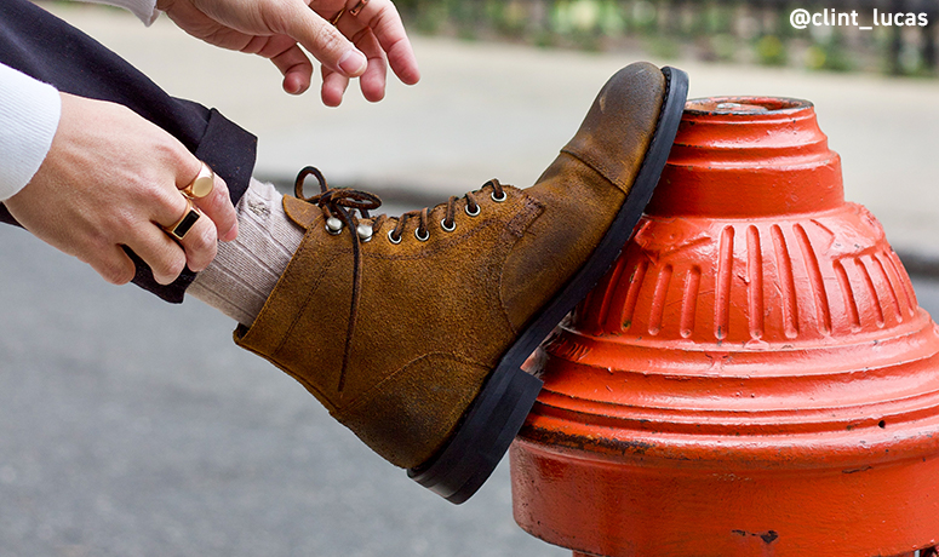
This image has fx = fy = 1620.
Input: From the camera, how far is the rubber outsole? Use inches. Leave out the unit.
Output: 39.4
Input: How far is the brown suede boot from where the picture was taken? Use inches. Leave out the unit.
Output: 40.3
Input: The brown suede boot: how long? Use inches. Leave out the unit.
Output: 11.8
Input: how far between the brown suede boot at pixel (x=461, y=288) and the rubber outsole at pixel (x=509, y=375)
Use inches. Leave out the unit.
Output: 2.6
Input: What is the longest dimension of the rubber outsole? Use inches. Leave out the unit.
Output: 11.9
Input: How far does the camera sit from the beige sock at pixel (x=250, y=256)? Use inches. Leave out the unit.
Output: 40.3
